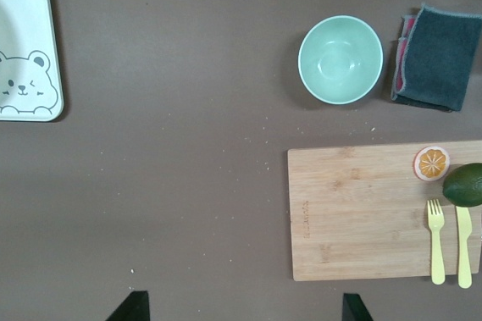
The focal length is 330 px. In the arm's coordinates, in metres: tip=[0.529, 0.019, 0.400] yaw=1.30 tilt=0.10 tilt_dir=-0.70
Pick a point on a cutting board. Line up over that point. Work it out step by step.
Cutting board: at (357, 197)
Where the gripper would land: (272, 167)
Offset right in the image ≈ 0.143 m
Offset up in the image ≈ -0.049 m
Image right, in the arm's axes = (cos(yaw), sin(yaw)) = (cos(1.30), sin(1.30)) = (0.267, 0.964)
Image up, in the arm's axes = (-sin(yaw), cos(yaw)) = (-0.964, 0.267)
Move = offset right * image right + offset up * image up = 0.143 * (0.267, 0.964) + (-0.049) * (-0.964, 0.267) = (0.085, 0.125) m
Goal = tip + move = (0.529, 0.019) + (0.085, 0.125) = (0.614, 0.144) m
Distance to move = sqrt(0.085^2 + 0.125^2) = 0.151 m
Lined up before the move (within 0.02 m)? 0.151 >= 0.02, so no
